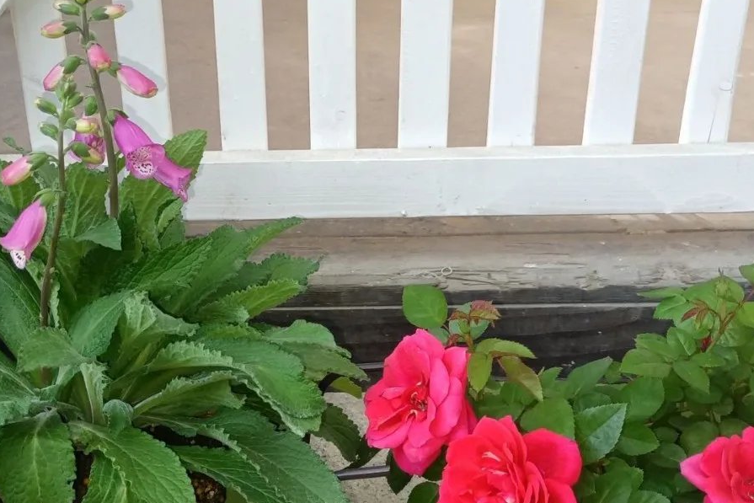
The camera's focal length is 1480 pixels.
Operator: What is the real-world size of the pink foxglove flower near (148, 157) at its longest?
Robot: About 5.4 cm.
